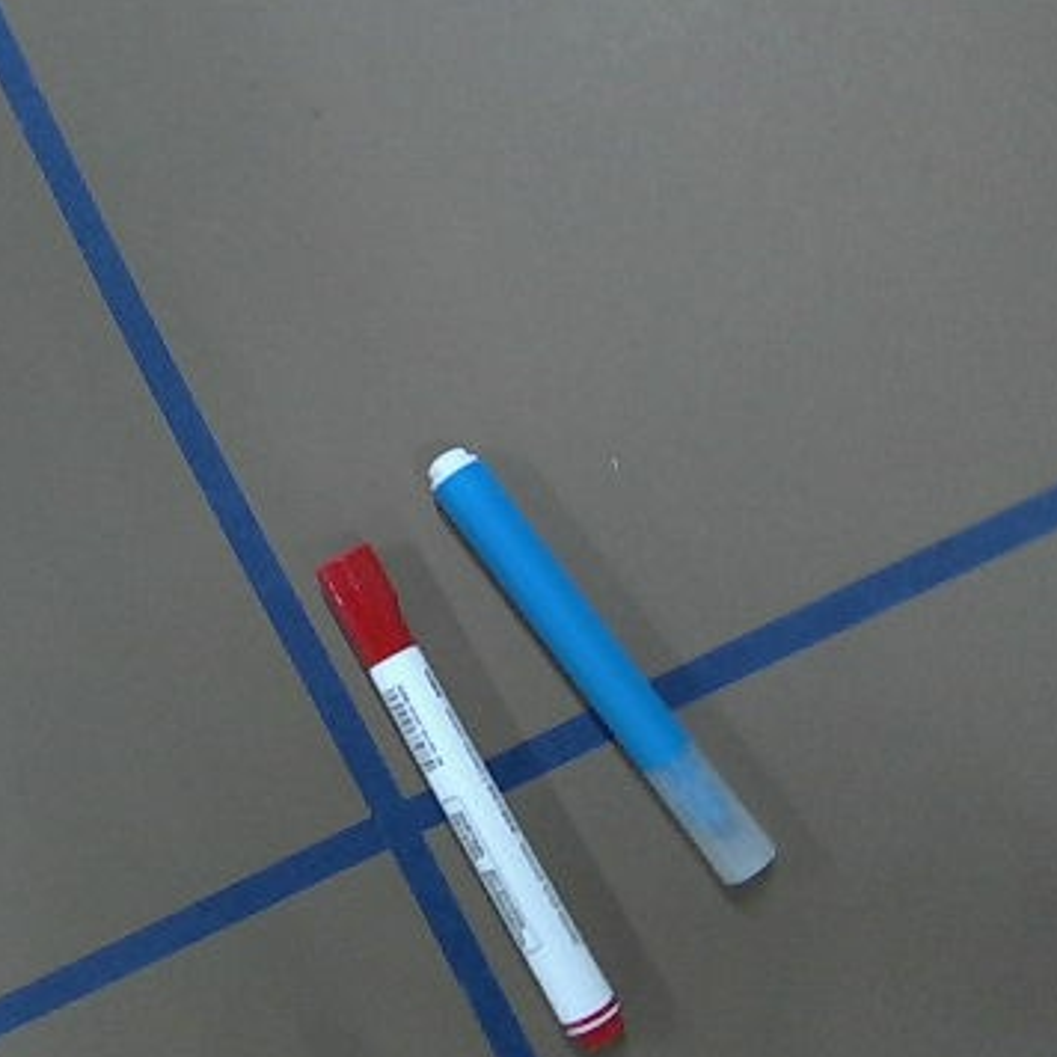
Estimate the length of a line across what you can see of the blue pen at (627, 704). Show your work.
True size ≈ 13.2 cm
Edge pixels: (440, 456), (755, 873)
Size in pixels = √((755 - 440)² + (873 - 456)²) = 523 px
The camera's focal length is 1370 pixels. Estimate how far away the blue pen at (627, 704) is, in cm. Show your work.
Depth = focal length · true size / size in pixels = 1370 · 13.2 / 523 = 34.6 cm
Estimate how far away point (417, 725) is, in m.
0.358
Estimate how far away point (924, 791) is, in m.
0.344
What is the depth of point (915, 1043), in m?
0.344
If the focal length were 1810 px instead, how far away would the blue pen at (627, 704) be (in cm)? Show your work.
Depth = focal length · true size / size in pixels = 1810 · 13.2 / 523 = 45.7 cm
